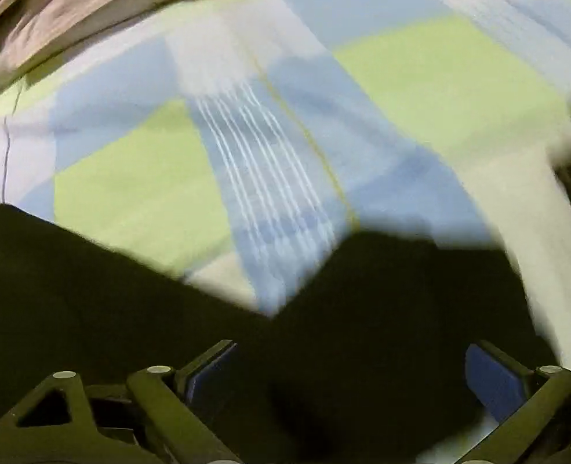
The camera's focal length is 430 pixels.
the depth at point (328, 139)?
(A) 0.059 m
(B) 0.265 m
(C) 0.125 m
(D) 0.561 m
B
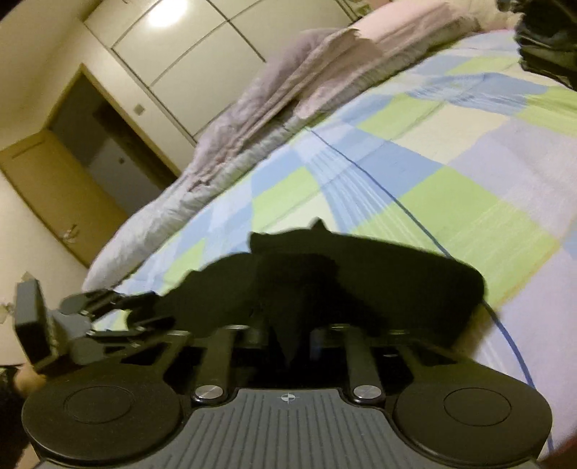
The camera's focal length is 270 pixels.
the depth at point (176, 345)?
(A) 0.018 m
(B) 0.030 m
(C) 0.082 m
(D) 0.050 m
C
